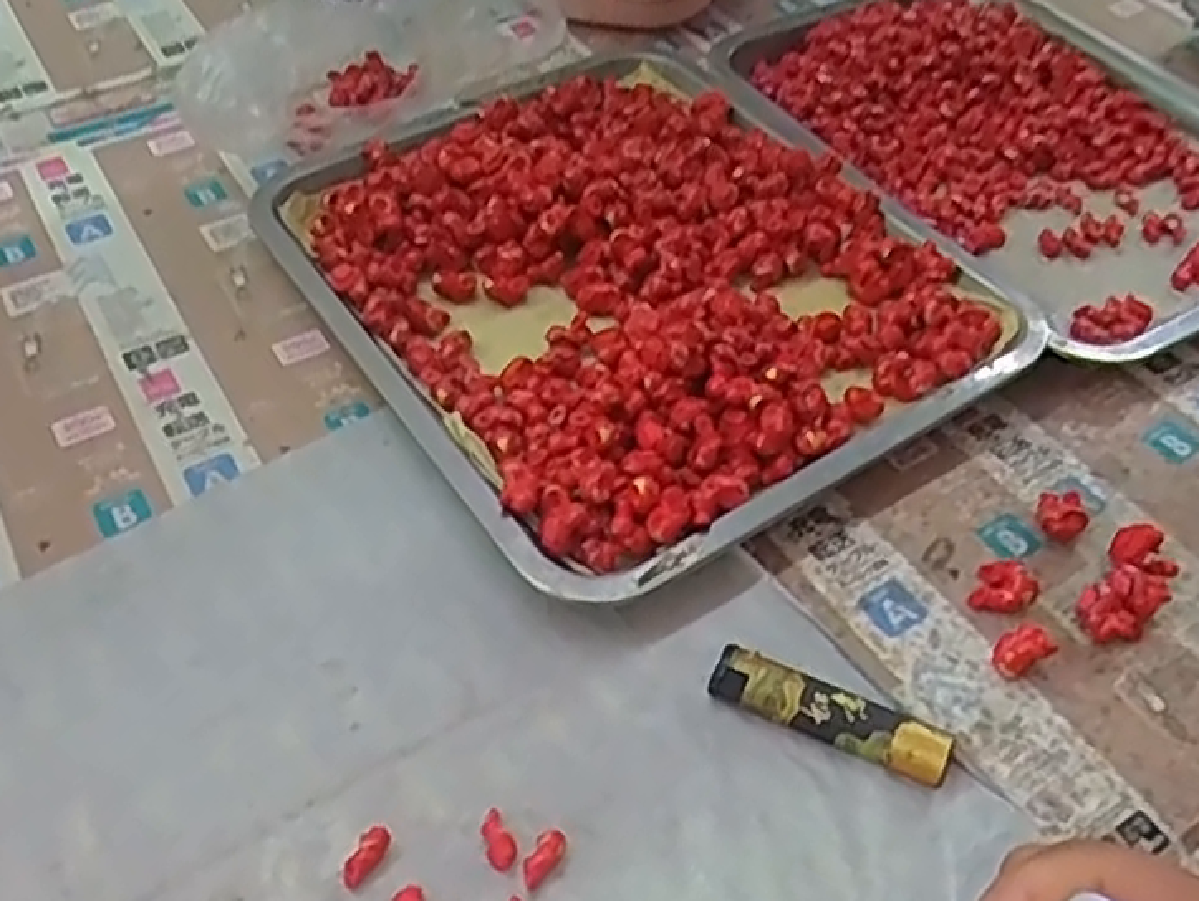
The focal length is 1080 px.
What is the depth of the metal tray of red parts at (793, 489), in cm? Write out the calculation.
Opposite edges: (508, 563), (975, 268)
True size ~ 26.1 cm
Size in the image = sqrt((975 - 508)**2 + (563 - 268)**2) = 552 px
Depth = focal length * true size / size in the image = 1080 * 26.1 / 552 = 51.1 cm
